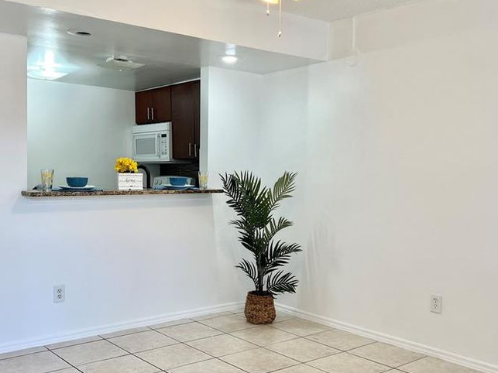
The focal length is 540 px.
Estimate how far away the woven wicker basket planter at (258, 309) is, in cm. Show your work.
Edge pixels: (256, 291), (256, 325)
Real span ≈ 25.7 cm
Span in the image = 325 - 291 = 34 px
Distance = focal length · real span / span in the image = 540 · 25.7 / 34 = 408.2 cm
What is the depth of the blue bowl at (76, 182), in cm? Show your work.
Edge pixels: (66, 182), (88, 182)
Real span ≈ 15.2 cm
Span in the image = 88 - 66 = 22 px
Distance = focal length · real span / span in the image = 540 · 15.2 / 22 = 373.1 cm
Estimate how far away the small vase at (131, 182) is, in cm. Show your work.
Edge pixels: (117, 181), (143, 181)
Real span ≈ 19.1 cm
Span in the image = 143 - 117 = 26 px
Distance = focal length · real span / span in the image = 540 · 19.1 / 26 = 396.7 cm
